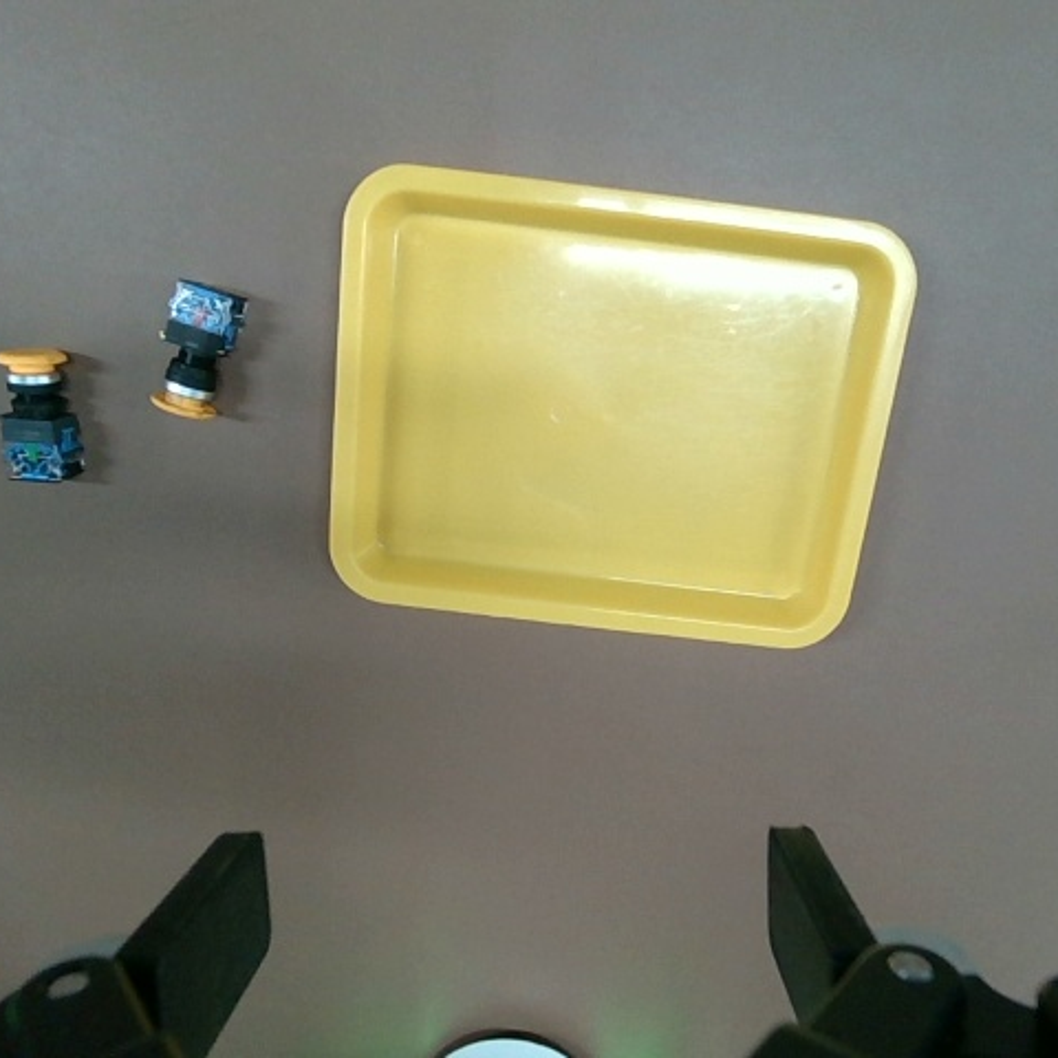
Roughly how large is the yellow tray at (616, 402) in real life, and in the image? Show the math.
True size ≈ 33.1 cm
Edge pixels: (338, 377), (883, 440)
Size in the image = sqrt((883 - 338)^2 + (440 - 377)^2) = 549 px
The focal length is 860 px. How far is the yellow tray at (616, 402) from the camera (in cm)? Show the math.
Depth = focal length * true size / size in the image = 860 * 33.1 / 549 = 51.9 cm
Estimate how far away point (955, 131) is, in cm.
49.1
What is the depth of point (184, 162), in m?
0.506
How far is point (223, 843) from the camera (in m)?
0.140
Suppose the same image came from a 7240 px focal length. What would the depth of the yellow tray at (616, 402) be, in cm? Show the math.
Depth = focal length * true size / size in the image = 7240 * 33.1 / 549 = 436.5 cm
